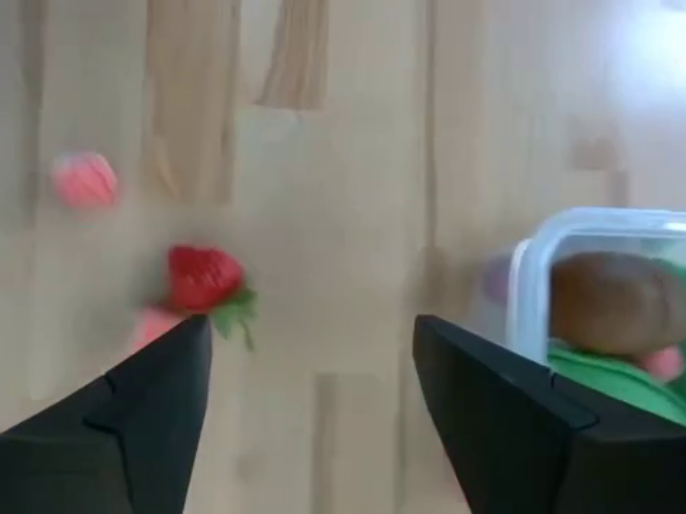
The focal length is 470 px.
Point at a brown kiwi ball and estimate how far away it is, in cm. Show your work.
Location: (620, 301)
Opposite edges: (623, 253), (623, 356)
Apparent size = 356 - 253 = 103 px
Actual size ≈ 4.8 cm
Depth = focal length * actual size / apparent size = 470 * 4.8 / 103 = 21.9 cm
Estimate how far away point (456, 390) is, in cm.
8.7
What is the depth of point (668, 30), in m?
0.262
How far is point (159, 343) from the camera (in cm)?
8.7
